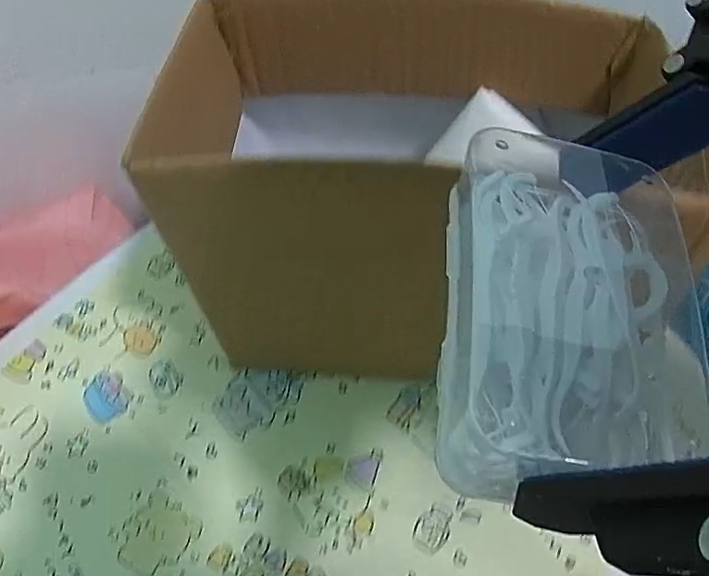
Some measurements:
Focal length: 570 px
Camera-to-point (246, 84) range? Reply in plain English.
About 303 mm.
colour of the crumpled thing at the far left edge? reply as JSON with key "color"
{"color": "pink"}
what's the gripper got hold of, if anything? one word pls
Container
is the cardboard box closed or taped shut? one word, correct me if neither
Open
